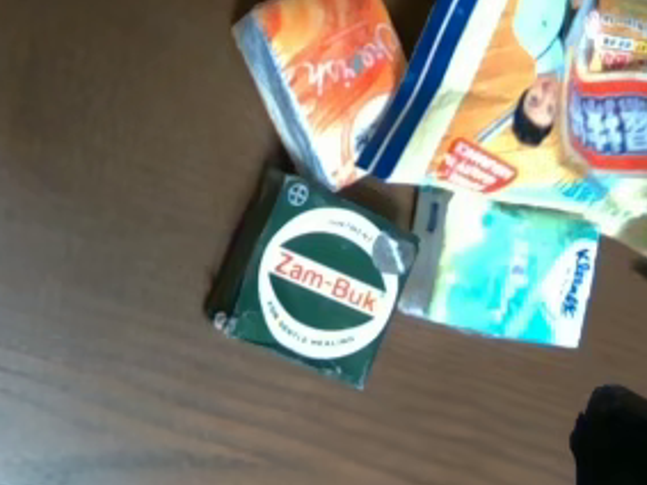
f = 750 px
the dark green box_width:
6.5 cm
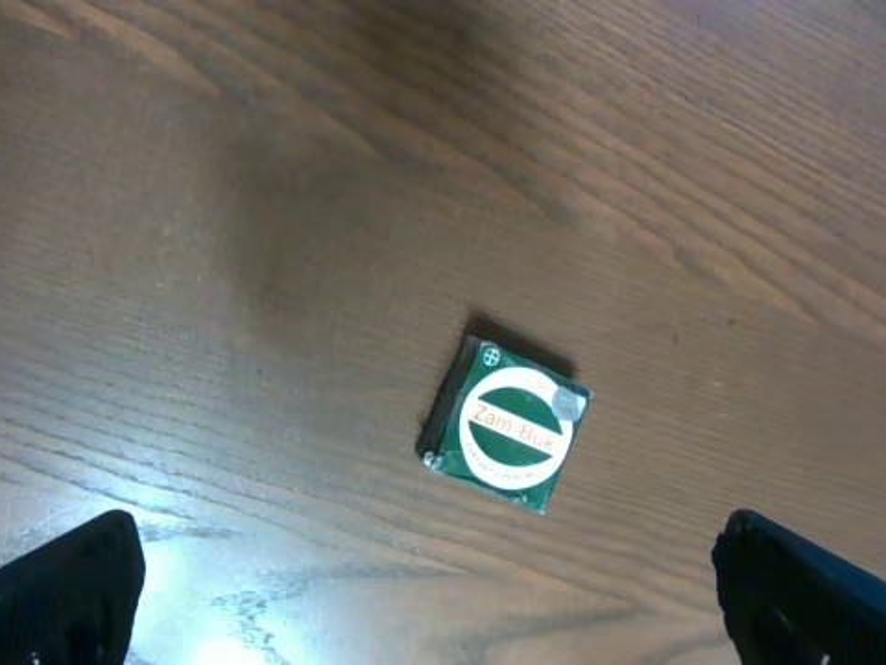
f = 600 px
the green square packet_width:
6.5 cm
